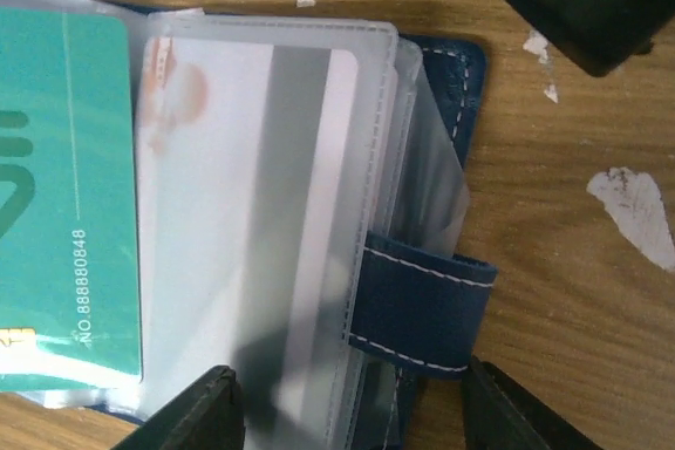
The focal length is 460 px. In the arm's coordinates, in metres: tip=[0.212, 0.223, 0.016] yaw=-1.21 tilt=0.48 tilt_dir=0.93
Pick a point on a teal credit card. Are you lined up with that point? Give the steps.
Teal credit card: pixel (56, 244)
Going straight down, the gripper lands at: (353, 391)
Offset right in the image ~ -0.067 m
Offset up in the image ~ 0.031 m
Image right, in the arm's axes = (cos(yaw), sin(yaw)) = (cos(-1.21), sin(-1.21)) = (0.353, -0.936)
Image up, in the arm's axes = (-sin(yaw), cos(yaw)) = (0.936, 0.353)
Move = offset right * image right + offset up * image up = -0.067 * (0.353, -0.936) + 0.031 * (0.936, 0.353) = (0.005, 0.074) m
Target = tip + move = (0.212, 0.223) + (0.005, 0.074) = (0.217, 0.297) m
Length of the move = sqrt(0.005**2 + 0.074**2) = 0.074 m
Lined up (within 0.02 m)? 0.074 >= 0.02, so no
